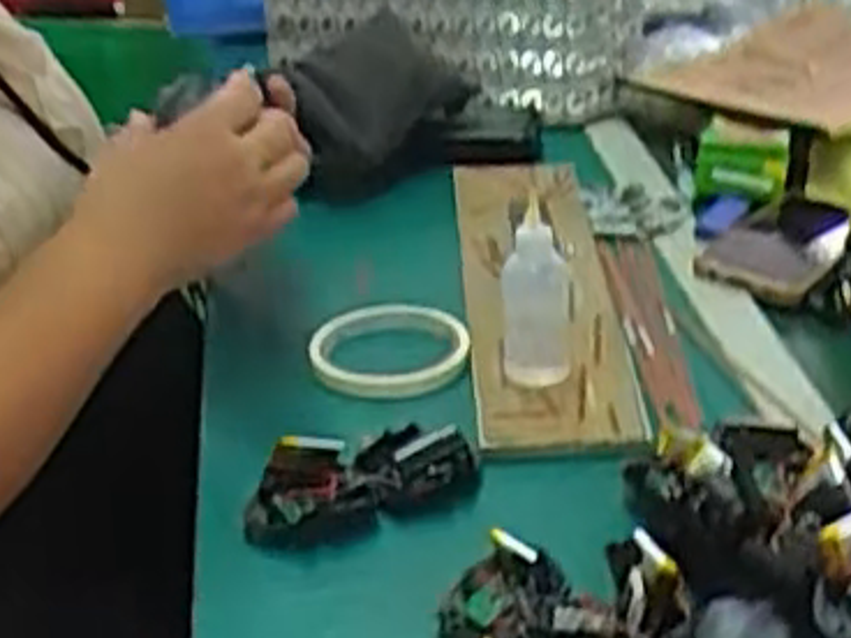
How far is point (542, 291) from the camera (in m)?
0.723
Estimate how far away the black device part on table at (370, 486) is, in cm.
66.7
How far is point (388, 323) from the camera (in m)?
0.776
